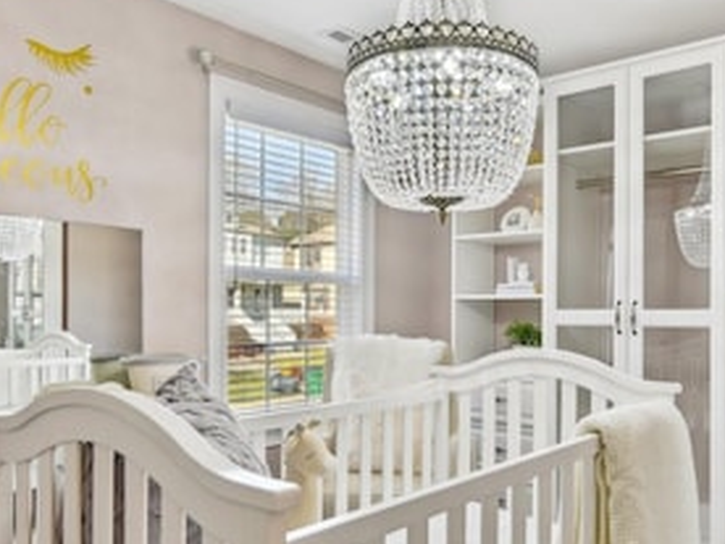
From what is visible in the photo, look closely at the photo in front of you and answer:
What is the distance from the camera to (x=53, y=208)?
8.61 ft

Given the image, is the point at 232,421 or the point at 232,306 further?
the point at 232,306

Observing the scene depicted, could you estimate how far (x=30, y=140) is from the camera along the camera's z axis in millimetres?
2576

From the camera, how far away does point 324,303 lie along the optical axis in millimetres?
3696

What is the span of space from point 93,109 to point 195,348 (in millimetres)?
962

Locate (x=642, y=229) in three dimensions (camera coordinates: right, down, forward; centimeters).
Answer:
(112, -16, 295)

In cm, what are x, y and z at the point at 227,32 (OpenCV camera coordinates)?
(-54, -97, 318)

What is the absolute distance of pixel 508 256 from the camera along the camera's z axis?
147 inches

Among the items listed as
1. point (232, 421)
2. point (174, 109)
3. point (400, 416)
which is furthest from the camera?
point (174, 109)

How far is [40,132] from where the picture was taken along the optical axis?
2.60 metres

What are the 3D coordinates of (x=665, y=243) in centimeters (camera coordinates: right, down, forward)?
(120, -11, 290)

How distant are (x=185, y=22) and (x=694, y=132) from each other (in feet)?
6.59

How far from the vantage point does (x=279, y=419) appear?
1962 mm

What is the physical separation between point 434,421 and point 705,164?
4.70ft

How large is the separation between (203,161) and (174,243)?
353 millimetres

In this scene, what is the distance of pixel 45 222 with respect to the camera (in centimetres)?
259

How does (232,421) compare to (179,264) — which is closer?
(232,421)

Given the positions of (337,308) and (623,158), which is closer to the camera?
(623,158)

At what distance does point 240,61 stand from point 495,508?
2469 mm

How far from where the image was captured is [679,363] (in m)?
2.85

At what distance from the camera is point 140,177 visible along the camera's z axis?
2868 mm

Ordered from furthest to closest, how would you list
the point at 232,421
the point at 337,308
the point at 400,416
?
1. the point at 337,308
2. the point at 400,416
3. the point at 232,421

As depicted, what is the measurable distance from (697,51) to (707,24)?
0.35m
